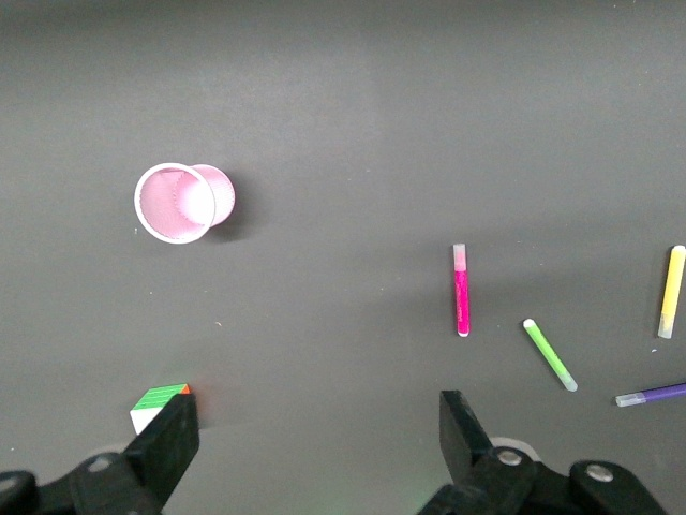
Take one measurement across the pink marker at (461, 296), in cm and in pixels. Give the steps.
Physical size ≈ 13.3 cm
Edge pixels: (459, 243), (464, 336)
Size in the image = √((464 − 459)² + (336 − 243)²) = 93 px
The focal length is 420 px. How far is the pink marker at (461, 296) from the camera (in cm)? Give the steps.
Depth = focal length × physical size / size in the image = 420 × 13.3 / 93 = 60.1 cm
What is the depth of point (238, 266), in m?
0.581
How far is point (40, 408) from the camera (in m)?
0.646
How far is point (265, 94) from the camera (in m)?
0.524
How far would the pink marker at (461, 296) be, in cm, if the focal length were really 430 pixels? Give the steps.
Depth = focal length × physical size / size in the image = 430 × 13.3 / 93 = 61.5 cm
